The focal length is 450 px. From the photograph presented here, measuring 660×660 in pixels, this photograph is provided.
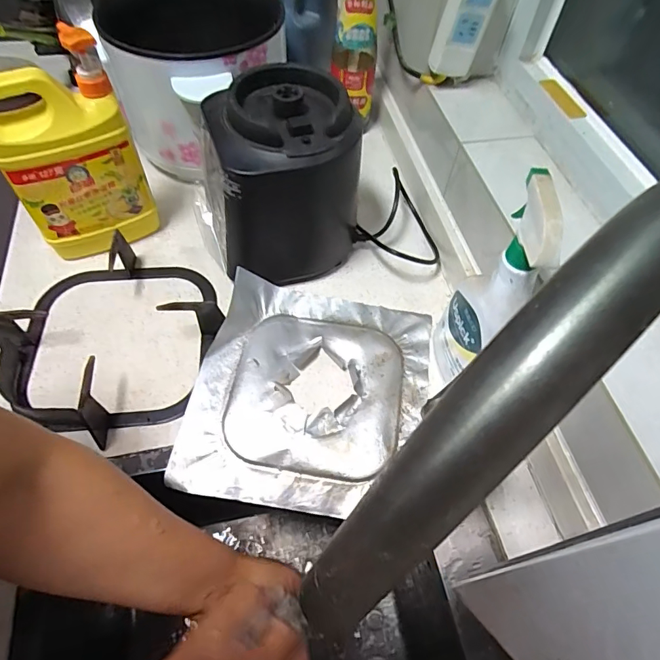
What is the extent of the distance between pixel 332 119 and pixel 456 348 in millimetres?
289

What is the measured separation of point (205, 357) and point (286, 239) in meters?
0.168

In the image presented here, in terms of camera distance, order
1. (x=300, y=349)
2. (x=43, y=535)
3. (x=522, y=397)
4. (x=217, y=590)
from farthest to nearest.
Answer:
1. (x=300, y=349)
2. (x=217, y=590)
3. (x=43, y=535)
4. (x=522, y=397)

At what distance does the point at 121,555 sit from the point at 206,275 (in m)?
0.356

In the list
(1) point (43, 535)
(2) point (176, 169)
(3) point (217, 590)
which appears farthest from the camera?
(2) point (176, 169)

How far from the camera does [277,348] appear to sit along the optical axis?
54.3 centimetres

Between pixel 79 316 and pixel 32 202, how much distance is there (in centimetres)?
14.3

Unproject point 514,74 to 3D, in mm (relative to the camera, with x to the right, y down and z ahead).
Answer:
(254, -353, 629)

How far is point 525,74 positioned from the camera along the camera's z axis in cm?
61.6

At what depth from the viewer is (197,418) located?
499 millimetres

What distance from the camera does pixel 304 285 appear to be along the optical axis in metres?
0.607

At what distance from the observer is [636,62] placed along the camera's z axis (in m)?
0.709

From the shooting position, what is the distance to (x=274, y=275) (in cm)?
58.0

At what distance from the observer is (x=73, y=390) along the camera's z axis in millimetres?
524

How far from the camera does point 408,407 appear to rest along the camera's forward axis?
0.520 metres

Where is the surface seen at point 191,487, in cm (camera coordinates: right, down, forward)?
(-14.2, 16.1, 46.6)

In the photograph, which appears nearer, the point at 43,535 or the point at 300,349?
the point at 43,535

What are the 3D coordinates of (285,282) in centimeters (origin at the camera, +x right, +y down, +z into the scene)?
(-5.8, -6.2, 59.6)

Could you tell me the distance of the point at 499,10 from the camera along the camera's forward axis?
0.575 meters

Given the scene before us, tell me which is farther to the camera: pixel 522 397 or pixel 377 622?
pixel 377 622

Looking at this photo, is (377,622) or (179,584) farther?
(377,622)

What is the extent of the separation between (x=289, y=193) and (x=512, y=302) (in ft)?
0.832

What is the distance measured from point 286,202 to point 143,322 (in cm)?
23.5
